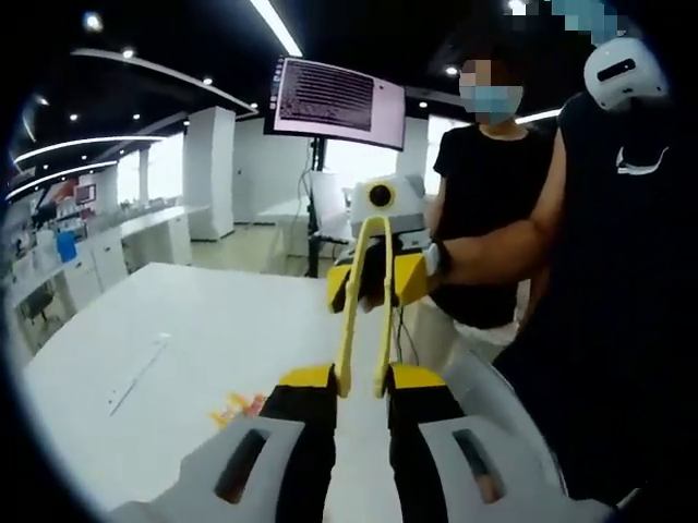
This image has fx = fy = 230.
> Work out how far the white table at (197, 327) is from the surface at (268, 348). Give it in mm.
around 234mm
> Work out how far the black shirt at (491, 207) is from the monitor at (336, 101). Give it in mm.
around 680mm
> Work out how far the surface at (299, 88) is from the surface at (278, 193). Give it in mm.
around 4209mm
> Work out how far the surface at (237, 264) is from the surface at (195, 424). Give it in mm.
around 2815mm
